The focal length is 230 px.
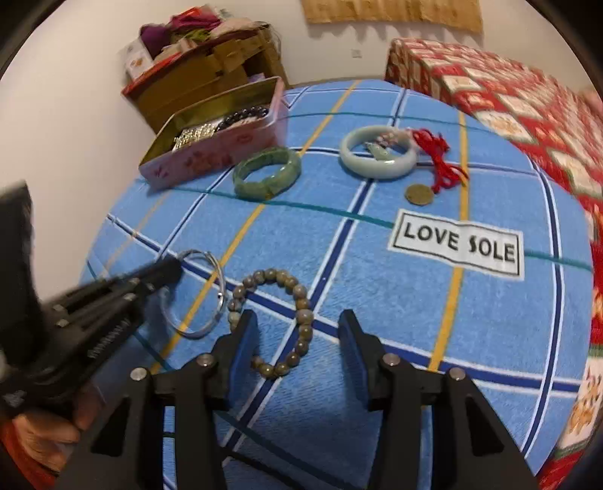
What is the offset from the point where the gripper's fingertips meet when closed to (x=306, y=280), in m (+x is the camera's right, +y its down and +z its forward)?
(0.007, -0.022, 0.016)

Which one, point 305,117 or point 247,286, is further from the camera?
point 305,117

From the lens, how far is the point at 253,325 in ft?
0.375

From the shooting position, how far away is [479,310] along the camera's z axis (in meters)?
0.096

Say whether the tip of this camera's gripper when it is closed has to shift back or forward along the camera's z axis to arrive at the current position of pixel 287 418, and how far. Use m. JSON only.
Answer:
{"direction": "back", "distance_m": 0.028}

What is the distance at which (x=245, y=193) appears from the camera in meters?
0.200

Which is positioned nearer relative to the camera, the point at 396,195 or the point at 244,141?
the point at 396,195

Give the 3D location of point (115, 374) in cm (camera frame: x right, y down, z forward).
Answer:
(-15.5, 10.1, 13.6)

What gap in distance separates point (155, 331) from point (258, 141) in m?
0.205

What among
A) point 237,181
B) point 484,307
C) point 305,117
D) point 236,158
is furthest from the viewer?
point 305,117

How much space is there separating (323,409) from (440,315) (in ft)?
0.261

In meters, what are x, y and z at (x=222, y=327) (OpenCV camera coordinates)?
(-0.048, 0.047, 0.143)

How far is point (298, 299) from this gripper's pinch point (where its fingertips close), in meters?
0.014

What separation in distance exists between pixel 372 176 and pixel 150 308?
0.713ft

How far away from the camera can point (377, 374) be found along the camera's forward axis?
72 mm

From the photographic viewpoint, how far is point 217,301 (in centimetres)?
15.6

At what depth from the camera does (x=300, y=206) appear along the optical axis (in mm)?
180

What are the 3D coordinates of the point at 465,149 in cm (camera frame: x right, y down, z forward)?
(15.7, -9.9, 15.1)

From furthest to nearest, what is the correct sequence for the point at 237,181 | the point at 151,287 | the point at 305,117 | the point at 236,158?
the point at 305,117 > the point at 236,158 > the point at 237,181 > the point at 151,287

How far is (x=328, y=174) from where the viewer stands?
0.629ft

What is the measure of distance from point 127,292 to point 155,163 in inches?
7.71

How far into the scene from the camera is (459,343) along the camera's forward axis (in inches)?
3.65

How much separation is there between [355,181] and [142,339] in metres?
0.220

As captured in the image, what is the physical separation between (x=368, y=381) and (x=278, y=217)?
13.9cm

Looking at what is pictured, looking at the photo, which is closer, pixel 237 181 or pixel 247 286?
pixel 247 286

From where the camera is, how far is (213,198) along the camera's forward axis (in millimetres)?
222

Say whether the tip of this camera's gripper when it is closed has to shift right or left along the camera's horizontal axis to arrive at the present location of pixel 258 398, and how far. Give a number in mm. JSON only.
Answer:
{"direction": "left", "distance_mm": 21}
